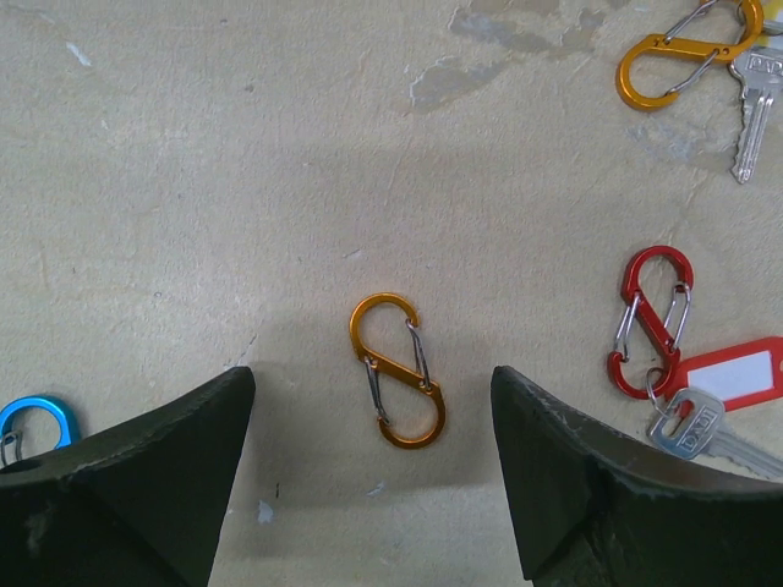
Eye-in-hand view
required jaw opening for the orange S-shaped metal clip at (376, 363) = 1.9 centimeters
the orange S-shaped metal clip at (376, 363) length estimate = 5.1 centimeters
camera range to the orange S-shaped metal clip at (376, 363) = 15.2 centimeters
